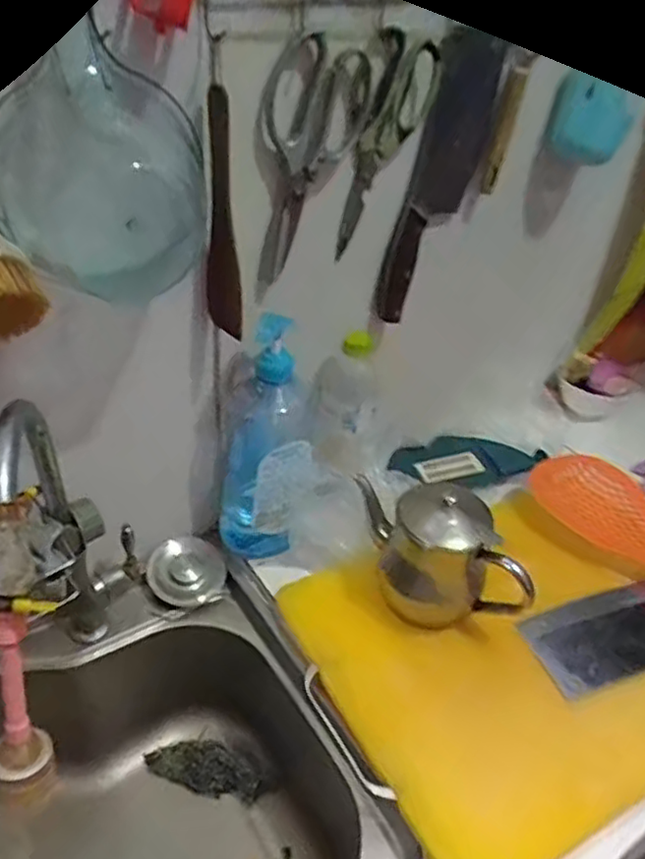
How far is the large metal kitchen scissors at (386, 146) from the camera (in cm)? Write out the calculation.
Edge pixels: (440, 52), (334, 258)
Real size across the view ≈ 22.1 cm
Size in the image = √((440 − 334)² + (258 − 52)²) = 232 px
Focal length ≈ 660 px
Depth = focal length × real size ÷ size in the image = 660 × 22.1 ÷ 232 = 62.9 cm
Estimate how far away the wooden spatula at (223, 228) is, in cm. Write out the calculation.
Edge pixels: (213, 82), (225, 332)
Real size across the view ≈ 21.0 cm
Size in the image = √((225 − 213)² + (332 − 82)²) = 250 px
Depth = focal length × real size ÷ size in the image = 660 × 21.0 ÷ 250 = 55.4 cm
